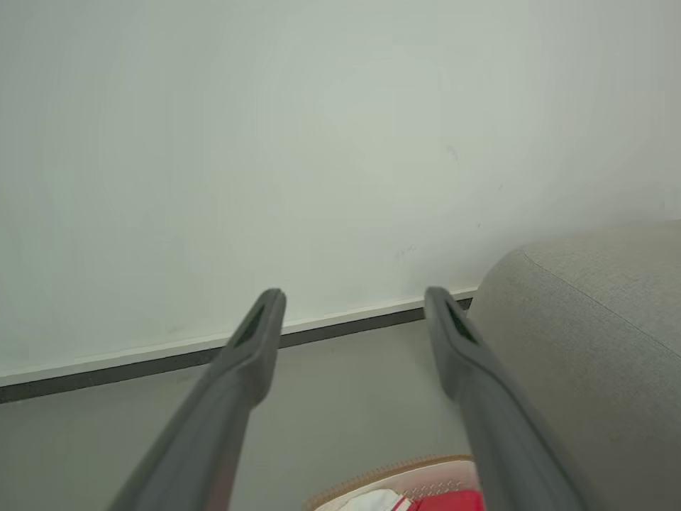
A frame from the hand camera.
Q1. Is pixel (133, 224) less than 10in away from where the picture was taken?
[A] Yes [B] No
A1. B

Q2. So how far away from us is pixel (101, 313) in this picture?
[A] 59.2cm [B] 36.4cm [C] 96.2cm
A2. A

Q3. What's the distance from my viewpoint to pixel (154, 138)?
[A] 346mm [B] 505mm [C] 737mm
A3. B

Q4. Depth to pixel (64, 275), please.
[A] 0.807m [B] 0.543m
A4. B

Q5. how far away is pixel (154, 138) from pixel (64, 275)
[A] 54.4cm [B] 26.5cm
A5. B

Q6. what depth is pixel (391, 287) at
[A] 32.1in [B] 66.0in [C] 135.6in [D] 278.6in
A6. A

